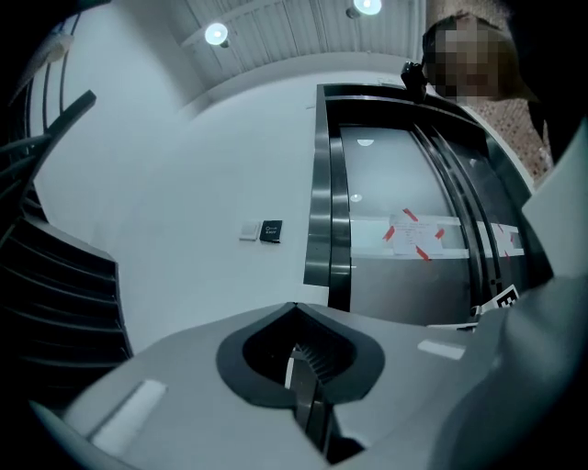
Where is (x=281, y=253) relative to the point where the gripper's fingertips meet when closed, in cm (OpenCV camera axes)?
(-5.4, 2.1, 40.5)

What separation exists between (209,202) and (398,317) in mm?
1131

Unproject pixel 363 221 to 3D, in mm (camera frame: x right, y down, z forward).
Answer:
(360, -64, 672)

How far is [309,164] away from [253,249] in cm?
49.6

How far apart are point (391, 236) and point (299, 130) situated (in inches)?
34.42

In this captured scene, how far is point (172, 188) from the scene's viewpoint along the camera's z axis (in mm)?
940

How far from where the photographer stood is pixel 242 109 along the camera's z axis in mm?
1331

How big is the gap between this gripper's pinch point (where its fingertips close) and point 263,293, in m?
0.414

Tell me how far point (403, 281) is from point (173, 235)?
1.288 m

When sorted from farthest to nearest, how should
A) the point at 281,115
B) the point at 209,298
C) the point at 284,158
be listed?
the point at 281,115, the point at 284,158, the point at 209,298

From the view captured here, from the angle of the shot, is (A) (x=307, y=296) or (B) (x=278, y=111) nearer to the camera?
(A) (x=307, y=296)

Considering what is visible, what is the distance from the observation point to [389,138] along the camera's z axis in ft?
2.862

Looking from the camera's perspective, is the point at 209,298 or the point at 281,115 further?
the point at 281,115

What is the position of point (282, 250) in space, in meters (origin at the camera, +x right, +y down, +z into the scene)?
(-0.043, 0.062, 0.520)

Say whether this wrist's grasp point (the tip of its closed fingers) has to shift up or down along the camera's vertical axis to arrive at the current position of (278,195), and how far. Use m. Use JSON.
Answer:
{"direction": "up", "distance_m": 0.229}

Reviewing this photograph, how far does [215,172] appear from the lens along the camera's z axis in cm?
83.4

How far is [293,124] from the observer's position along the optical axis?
873 mm

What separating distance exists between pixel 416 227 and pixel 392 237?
0.162m

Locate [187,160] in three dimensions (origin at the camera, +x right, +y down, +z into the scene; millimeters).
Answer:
(-1045, -731, 1076)

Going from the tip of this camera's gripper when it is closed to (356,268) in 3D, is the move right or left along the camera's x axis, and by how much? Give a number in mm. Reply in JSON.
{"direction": "right", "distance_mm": 283}

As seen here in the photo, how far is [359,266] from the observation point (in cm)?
59.7

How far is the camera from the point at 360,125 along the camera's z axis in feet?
3.265

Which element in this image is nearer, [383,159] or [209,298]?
[209,298]

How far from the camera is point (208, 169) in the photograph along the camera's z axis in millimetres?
878

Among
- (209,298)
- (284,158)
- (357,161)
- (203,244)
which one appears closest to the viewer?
(209,298)

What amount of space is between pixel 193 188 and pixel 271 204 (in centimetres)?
67.6

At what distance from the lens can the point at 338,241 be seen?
652 mm
